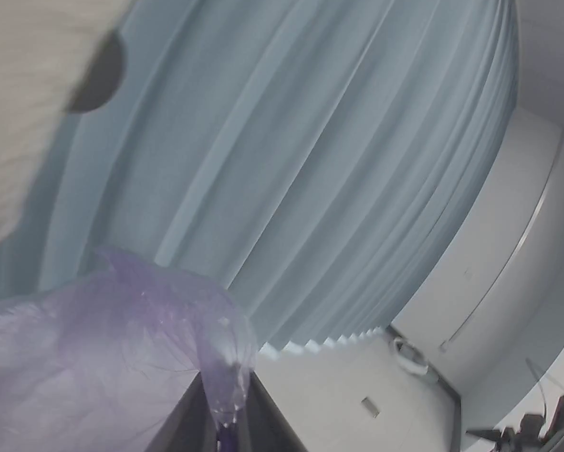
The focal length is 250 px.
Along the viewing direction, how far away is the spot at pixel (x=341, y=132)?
about 619 millimeters
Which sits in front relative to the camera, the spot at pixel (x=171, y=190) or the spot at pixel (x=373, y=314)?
the spot at pixel (x=171, y=190)
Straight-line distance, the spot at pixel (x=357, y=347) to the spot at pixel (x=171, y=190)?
about 1642 millimeters
